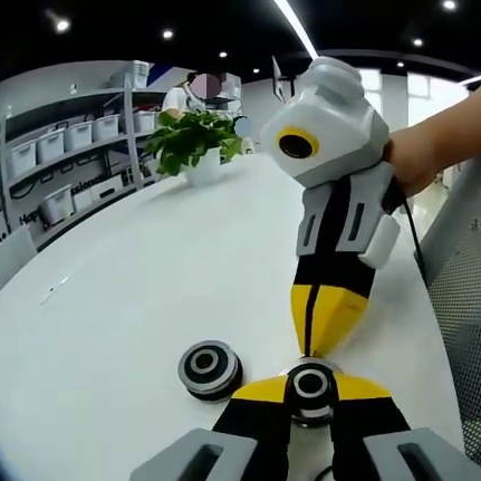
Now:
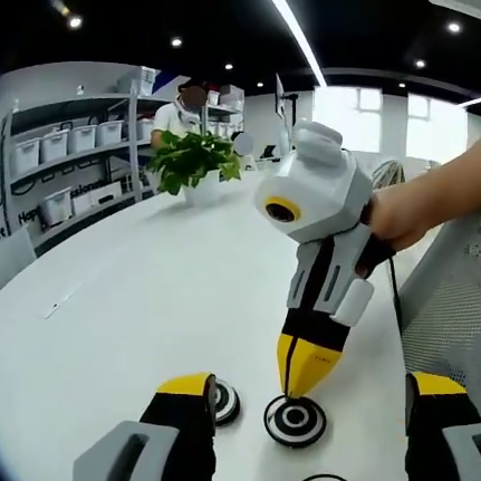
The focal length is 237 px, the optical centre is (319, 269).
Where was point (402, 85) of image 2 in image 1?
[401, 64]
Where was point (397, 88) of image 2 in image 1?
[396, 68]
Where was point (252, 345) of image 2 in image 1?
[259, 303]
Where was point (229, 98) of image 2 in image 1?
[226, 86]
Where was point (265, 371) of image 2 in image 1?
[274, 330]
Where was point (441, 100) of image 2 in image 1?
[441, 79]
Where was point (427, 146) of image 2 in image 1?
hidden
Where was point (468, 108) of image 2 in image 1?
[468, 86]
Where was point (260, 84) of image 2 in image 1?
[256, 70]
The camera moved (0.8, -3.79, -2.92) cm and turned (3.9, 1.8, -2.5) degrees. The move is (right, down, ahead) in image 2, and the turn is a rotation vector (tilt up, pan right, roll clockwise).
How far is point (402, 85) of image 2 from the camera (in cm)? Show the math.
In image 1: (401, 64)
Lens distortion: too large to triangulate
Depth: about 409.6 cm
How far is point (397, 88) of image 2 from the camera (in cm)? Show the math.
In image 1: (396, 68)
Lens distortion: too large to triangulate
Depth: about 427.7 cm
